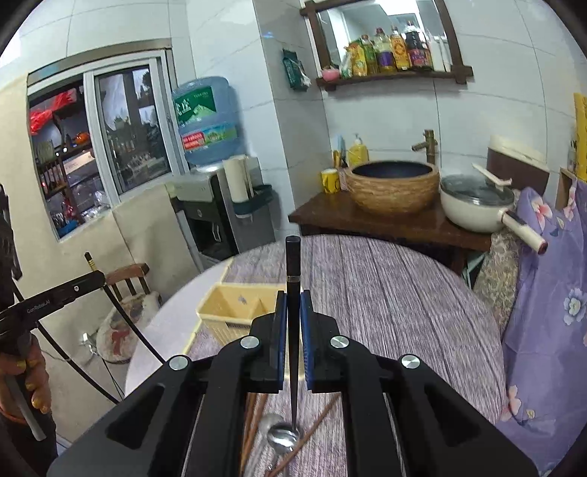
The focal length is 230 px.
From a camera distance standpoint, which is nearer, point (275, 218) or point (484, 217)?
point (484, 217)

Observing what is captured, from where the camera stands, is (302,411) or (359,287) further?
(359,287)

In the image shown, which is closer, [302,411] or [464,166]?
[302,411]

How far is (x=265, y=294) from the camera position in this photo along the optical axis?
33.4 centimetres

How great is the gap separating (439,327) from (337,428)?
10.20 inches

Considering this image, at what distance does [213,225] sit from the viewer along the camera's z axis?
986 mm

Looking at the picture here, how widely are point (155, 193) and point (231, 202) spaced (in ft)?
1.353

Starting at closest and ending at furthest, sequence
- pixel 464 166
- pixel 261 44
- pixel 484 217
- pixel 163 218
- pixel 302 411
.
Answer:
pixel 302 411
pixel 484 217
pixel 261 44
pixel 464 166
pixel 163 218

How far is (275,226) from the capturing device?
115.5 cm

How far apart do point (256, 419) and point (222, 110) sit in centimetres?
100.8

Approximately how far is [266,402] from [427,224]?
2.268ft

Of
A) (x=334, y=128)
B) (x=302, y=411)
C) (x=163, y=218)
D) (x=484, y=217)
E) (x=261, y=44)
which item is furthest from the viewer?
(x=334, y=128)

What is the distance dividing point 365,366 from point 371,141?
1.173 m

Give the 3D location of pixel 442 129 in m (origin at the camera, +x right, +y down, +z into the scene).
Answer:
(0.675, -0.496, 0.803)

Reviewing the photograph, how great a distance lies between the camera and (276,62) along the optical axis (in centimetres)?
76.5

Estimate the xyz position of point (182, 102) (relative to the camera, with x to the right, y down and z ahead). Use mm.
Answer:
(-453, -555, 745)

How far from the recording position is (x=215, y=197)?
0.860 metres

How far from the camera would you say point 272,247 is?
2.417 feet

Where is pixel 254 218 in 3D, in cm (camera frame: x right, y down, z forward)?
(-17.9, -9.2, 103.7)

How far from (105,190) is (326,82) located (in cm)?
115.4

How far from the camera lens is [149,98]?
848 millimetres

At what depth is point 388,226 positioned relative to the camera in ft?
2.378

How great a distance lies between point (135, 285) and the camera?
819 mm
